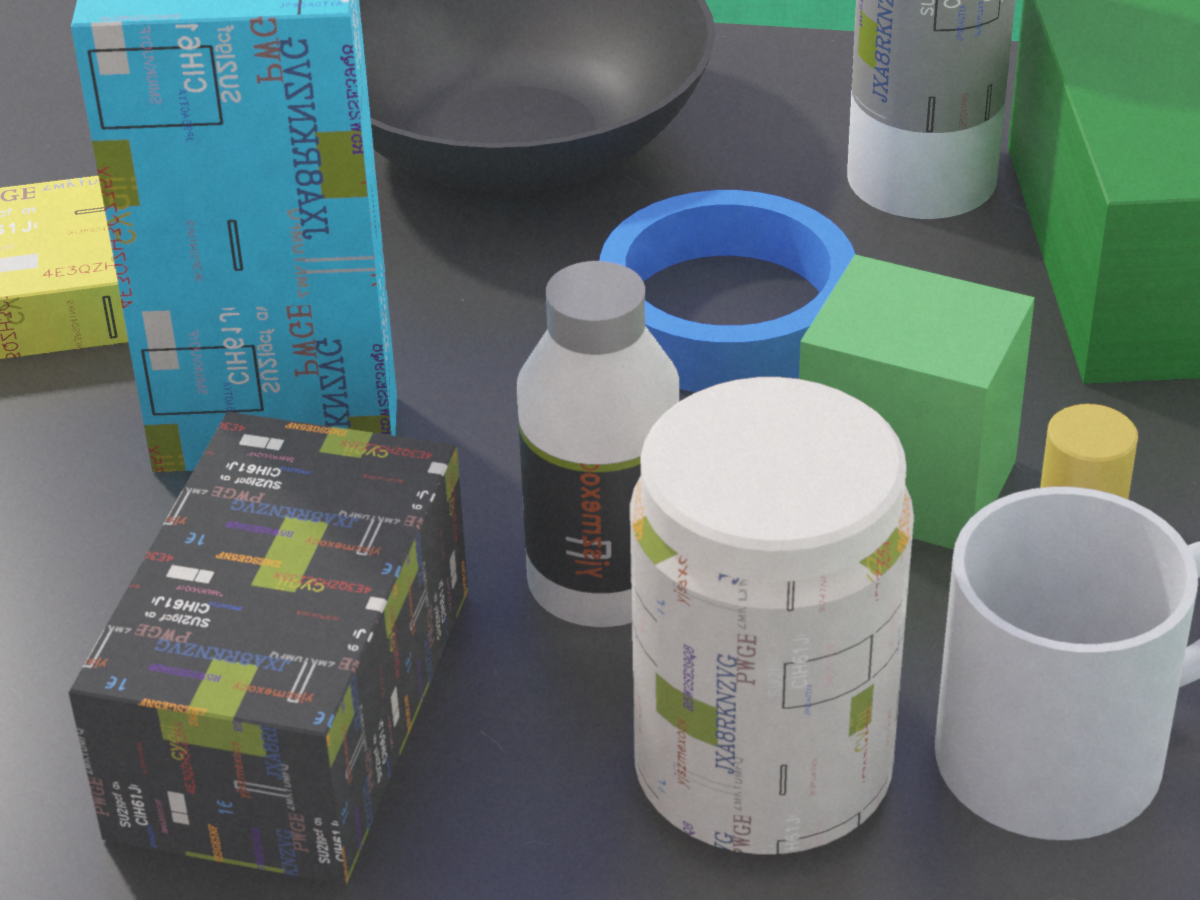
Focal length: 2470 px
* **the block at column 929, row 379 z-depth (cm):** 78.6
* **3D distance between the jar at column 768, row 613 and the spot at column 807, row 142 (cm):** 39.9
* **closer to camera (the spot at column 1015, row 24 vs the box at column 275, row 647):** box at column 275, row 647
